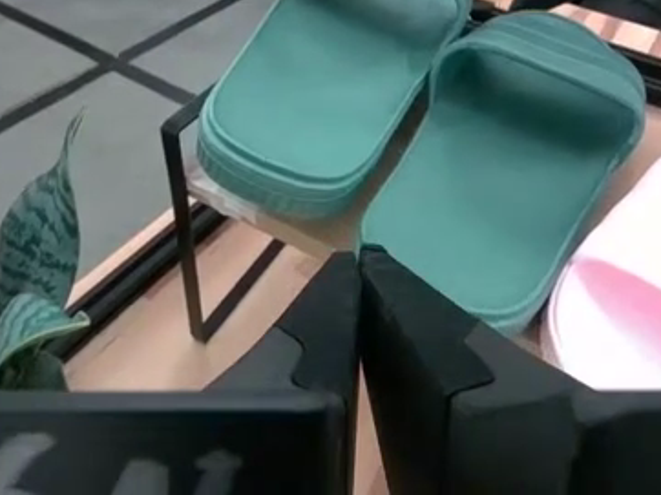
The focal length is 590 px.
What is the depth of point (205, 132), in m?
0.25
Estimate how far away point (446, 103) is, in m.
0.30
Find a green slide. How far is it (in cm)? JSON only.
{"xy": [532, 130], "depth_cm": 29.0}
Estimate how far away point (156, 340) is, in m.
0.40
